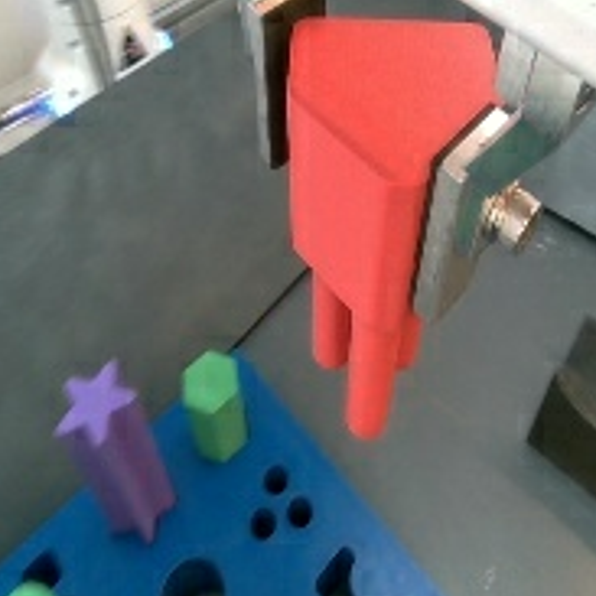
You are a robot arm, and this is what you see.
What depth does the camera see the spot at (x=24, y=30) at? Tell me briefly.
Answer: Approximately 76.2 centimeters.
How far away from the viewer does the spot at (x=451, y=408) sit? Tell me briefly.
Answer: Around 45.6 centimeters.
What depth does the camera see the spot at (x=148, y=242) at? Tell me briefly.
Answer: 45.9 centimeters from the camera.
Tell me the distance from the viewpoint to the spot at (x=245, y=493). Tell me briefly.
Answer: The spot at (x=245, y=493) sits about 37.2 centimeters away.
Can you tell if the spot at (x=219, y=151) is more than 100 centimeters away from the camera?
Answer: no
